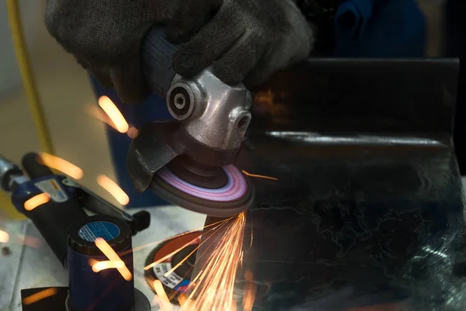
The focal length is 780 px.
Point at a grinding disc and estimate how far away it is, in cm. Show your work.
Position in the image: (205, 195)
Edges: (151, 187), (253, 197)
Apparent size = sqrt((253 - 151)**2 + (197 - 187)**2) = 102 px
Physical size ~ 12.3 cm
Depth = focal length * physical size / apparent size = 780 * 12.3 / 102 = 94.1 cm
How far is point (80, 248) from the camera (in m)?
0.850
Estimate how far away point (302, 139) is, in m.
1.322
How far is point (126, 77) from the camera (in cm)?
96.9
